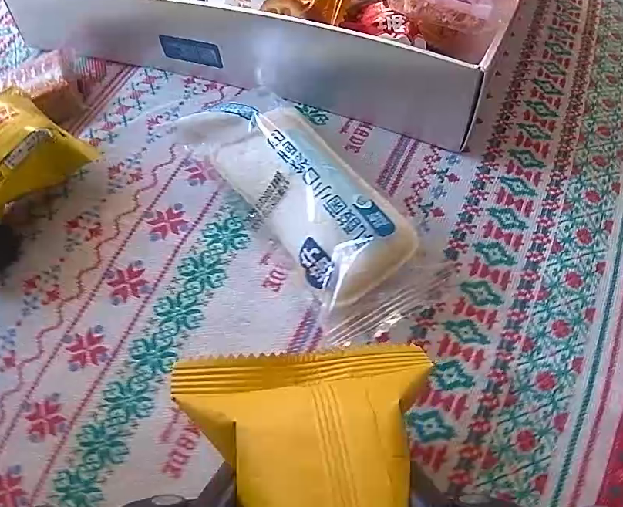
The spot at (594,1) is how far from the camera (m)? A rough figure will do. Approximately 0.30 m.
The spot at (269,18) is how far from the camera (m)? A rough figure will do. Approximately 0.21 m.
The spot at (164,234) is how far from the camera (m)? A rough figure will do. Approximately 0.21 m.
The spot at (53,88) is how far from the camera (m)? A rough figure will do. Approximately 0.24 m.
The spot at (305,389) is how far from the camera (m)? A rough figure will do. Approximately 0.13 m.
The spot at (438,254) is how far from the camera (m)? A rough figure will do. Approximately 0.21 m.
